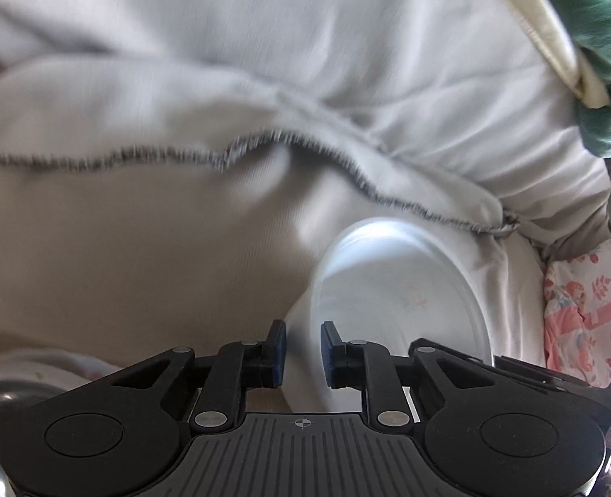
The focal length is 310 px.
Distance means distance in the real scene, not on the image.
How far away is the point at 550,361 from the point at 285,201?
0.52 m

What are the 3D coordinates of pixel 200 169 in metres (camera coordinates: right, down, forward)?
(-0.080, -0.061, 0.224)

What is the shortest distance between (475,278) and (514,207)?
26.7 cm

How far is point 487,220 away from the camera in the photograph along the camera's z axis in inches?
16.05

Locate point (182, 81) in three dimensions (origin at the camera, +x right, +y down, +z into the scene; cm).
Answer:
(-11.0, -15.2, 23.6)

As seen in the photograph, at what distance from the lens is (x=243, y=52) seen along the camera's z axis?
0.25 meters

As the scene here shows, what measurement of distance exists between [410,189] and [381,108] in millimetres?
101

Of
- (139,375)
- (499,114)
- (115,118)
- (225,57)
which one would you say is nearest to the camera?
(139,375)

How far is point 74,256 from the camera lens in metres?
0.16

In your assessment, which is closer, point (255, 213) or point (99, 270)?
point (99, 270)

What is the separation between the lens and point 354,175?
29.2 centimetres

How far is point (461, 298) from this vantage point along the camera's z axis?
0.19 metres

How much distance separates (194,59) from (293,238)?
0.20 m

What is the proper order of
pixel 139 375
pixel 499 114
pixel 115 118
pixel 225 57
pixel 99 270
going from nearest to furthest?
1. pixel 139 375
2. pixel 99 270
3. pixel 115 118
4. pixel 225 57
5. pixel 499 114

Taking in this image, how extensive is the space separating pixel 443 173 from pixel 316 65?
0.828ft

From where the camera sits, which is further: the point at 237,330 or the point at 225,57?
the point at 225,57

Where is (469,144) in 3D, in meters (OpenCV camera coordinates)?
(0.232, -0.148, 0.380)

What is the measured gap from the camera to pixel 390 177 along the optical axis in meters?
0.34

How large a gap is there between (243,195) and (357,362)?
0.548 ft

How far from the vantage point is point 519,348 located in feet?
1.12

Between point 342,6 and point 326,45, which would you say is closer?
point 342,6

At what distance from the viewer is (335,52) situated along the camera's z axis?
262mm

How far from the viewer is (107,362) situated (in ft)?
0.46
